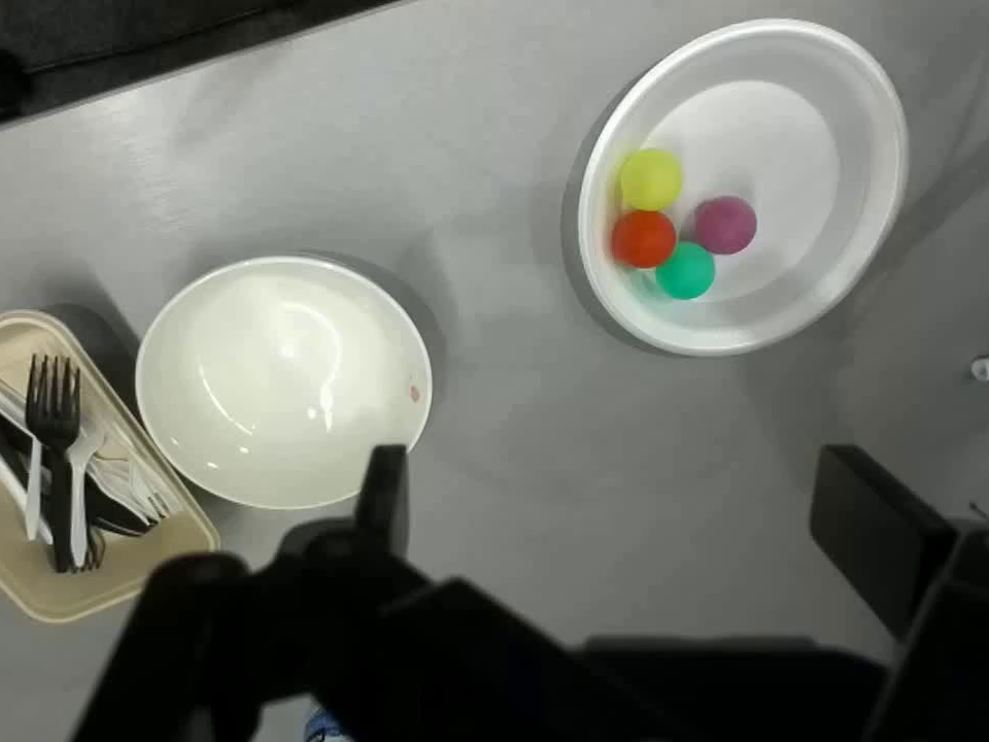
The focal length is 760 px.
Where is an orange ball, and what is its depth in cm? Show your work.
Pixel: (644, 238)
Edge pixels: (612, 239), (676, 239)
Apparent size = 676 - 612 = 64 px
Real size ≈ 4.1 cm
Distance = focal length * real size / apparent size = 760 * 4.1 / 64 = 48.7 cm
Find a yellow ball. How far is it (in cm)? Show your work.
Pixel: (652, 171)
Edge pixels: (619, 179), (682, 179)
Apparent size = 682 - 619 = 63 px
Real size ≈ 3.9 cm
Distance = focal length * real size / apparent size = 760 * 3.9 / 63 = 47.0 cm
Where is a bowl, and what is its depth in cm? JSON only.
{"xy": [772, 106], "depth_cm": 49.6}
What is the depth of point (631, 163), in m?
0.483
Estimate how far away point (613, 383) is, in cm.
58.1
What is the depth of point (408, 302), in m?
0.525
